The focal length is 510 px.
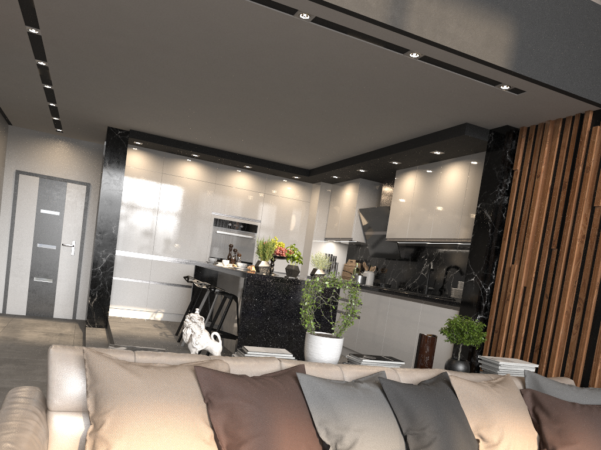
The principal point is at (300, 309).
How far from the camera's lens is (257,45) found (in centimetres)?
335

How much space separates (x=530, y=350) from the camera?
155 inches

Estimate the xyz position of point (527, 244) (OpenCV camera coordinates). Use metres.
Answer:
(1.78, -0.50, 4.02)

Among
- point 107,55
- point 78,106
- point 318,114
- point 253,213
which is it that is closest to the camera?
point 107,55

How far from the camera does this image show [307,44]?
127 inches

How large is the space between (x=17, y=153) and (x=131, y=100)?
10.5ft

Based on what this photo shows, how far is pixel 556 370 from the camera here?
3.69m

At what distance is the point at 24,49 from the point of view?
4.04 meters

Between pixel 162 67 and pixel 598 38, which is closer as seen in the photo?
pixel 598 38

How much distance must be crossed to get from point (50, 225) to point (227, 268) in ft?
12.8

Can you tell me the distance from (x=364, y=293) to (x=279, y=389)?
4.09 meters

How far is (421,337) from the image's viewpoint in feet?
10.2

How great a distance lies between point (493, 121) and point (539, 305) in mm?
1537

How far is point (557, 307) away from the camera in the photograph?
12.3 feet

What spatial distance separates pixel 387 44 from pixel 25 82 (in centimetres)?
372

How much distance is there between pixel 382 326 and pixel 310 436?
3677mm

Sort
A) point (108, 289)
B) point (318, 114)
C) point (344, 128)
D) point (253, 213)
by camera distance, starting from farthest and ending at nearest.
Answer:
point (253, 213) → point (108, 289) → point (344, 128) → point (318, 114)

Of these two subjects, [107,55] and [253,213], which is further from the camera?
[253,213]

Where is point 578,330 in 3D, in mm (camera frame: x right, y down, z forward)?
(1933, 151, 3566)

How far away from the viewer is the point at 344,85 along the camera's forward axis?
384cm

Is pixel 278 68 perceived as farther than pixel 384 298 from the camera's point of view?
No

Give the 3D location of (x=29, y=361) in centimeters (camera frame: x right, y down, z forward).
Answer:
(-261, 51, 494)

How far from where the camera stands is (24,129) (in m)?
7.22
